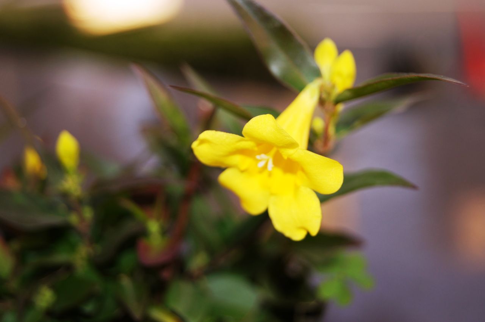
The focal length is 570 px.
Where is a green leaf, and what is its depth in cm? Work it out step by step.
Location: (389, 84)
Opposite edges: (336, 97), (465, 84)
Size in pixels = sqrt((465 - 336)^2 + (97 - 84)^2) = 130 px
True size ≈ 2.6 cm
Distance = focal length * true size / size in pixels = 570 * 2.6 / 130 = 11.4 cm
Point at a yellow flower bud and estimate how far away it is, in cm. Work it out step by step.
Location: (68, 150)
Opposite edges: (63, 129), (72, 171)
Size in pixels = sqrt((72 - 63)^2 + (171 - 129)^2) = 43 px
True size ≈ 1.0 cm
Distance = focal length * true size / size in pixels = 570 * 1.0 / 43 = 13.3 cm
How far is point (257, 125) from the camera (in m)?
0.106
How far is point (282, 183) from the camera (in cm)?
12.4
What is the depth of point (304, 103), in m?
0.121
